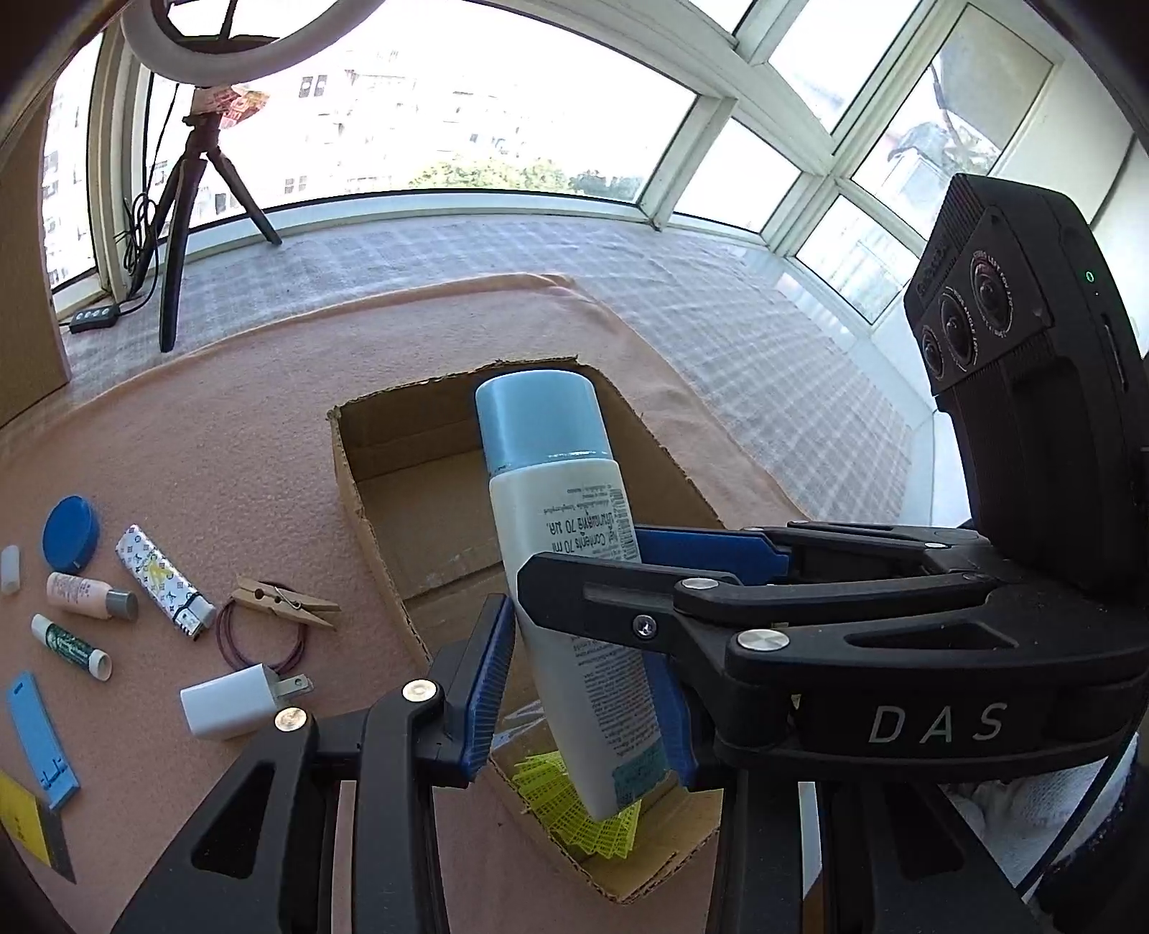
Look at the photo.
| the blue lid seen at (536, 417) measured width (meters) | 0.037 |
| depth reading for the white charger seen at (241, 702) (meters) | 0.127 |
